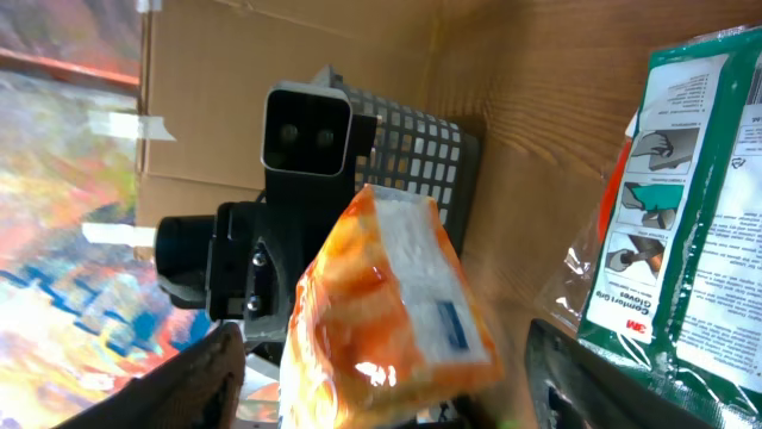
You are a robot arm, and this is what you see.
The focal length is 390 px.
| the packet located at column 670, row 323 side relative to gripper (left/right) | Right |
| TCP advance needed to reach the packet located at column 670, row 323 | 16.6 centimetres |
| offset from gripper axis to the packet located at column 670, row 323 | Right by 22.8 centimetres and down by 13.2 centimetres |
